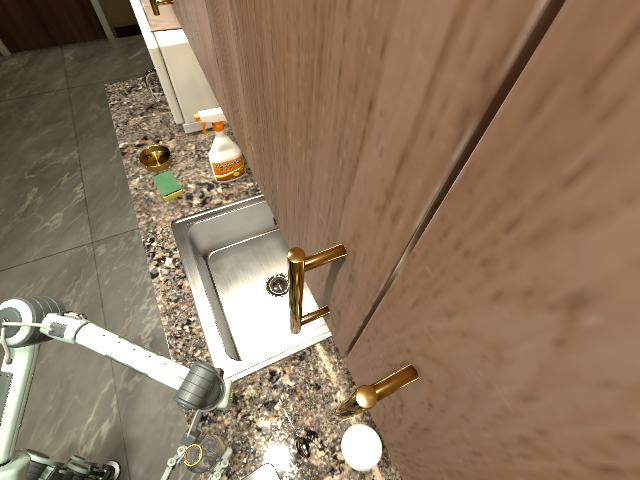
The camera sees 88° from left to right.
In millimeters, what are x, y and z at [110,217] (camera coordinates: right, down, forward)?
(-1326, -142, 2103)

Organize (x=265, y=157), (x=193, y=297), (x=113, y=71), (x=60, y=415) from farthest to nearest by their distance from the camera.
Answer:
(x=113, y=71) → (x=60, y=415) → (x=193, y=297) → (x=265, y=157)

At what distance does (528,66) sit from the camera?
0.08 metres

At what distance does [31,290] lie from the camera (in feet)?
5.99

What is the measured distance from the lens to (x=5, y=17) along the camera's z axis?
2702mm

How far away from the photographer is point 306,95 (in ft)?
0.69

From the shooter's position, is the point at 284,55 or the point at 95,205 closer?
the point at 284,55

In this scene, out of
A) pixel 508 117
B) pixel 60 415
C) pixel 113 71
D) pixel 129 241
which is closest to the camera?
pixel 508 117

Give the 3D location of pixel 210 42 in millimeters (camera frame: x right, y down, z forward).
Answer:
(-148, -267, 450)

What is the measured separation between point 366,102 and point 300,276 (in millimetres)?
126

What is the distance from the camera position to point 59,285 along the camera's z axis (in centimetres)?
185.2

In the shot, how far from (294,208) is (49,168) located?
8.858ft

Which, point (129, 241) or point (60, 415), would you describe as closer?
point (60, 415)

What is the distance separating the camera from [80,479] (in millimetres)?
1095

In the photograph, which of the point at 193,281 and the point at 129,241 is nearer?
the point at 193,281

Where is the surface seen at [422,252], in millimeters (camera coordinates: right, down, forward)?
(46, 6, 149)

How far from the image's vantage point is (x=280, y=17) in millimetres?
204

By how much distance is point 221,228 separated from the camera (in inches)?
44.25

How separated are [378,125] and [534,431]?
0.13 m

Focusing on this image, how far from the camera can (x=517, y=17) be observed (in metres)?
0.08

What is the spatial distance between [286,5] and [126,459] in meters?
1.88

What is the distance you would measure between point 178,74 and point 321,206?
3.398ft

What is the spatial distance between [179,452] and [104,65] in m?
3.38
